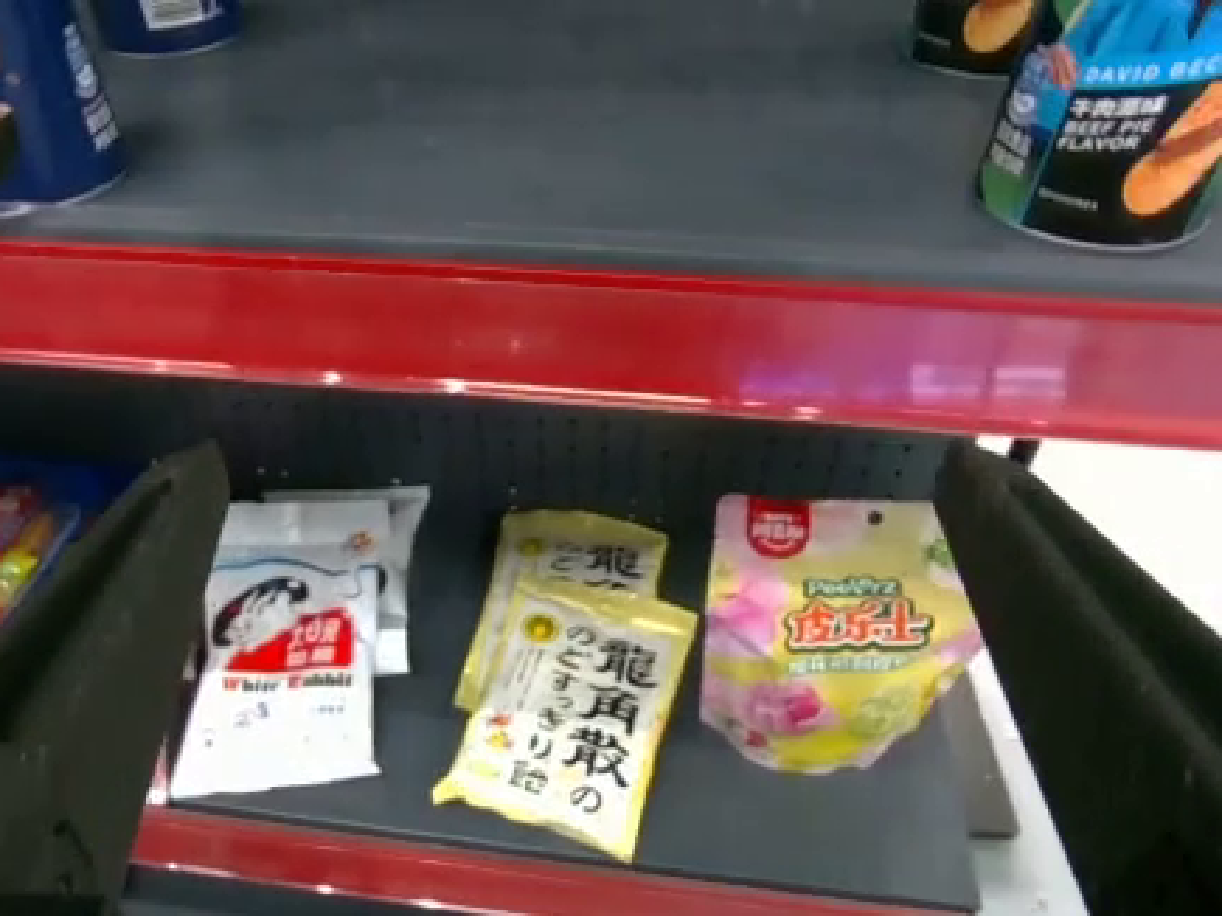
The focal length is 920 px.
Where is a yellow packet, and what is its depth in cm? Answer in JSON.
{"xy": [577, 689], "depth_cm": 63.2}
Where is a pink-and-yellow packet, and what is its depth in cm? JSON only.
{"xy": [844, 633], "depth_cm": 53.5}
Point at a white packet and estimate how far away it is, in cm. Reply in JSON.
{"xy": [285, 675], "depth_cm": 63.3}
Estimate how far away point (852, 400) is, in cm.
27.0
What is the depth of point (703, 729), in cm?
63.6
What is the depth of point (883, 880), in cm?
56.0
